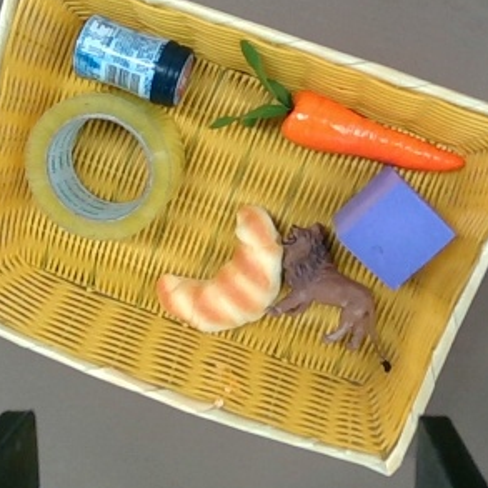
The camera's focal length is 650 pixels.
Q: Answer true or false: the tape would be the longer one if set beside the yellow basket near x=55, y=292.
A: false
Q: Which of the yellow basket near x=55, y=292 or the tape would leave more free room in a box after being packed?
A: the tape
